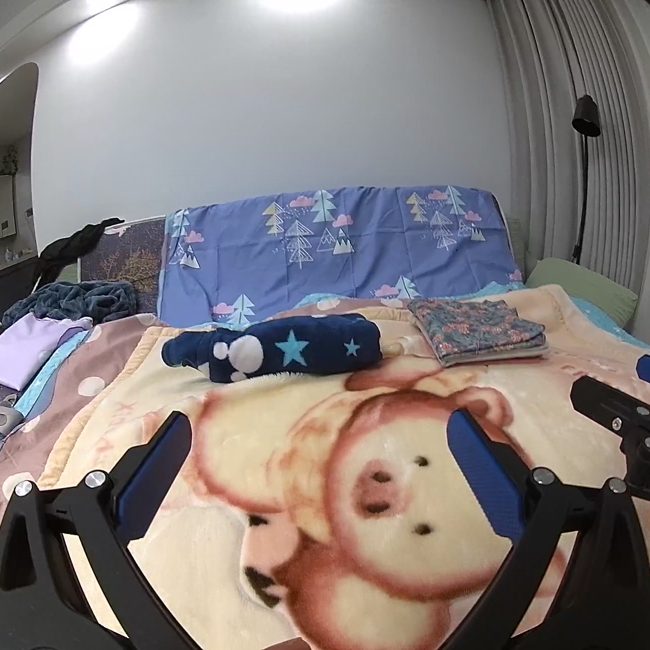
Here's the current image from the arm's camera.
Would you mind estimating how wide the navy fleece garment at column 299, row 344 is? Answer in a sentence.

My estimate is 8.7 cm.

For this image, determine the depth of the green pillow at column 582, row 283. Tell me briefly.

87.5 cm from the camera.

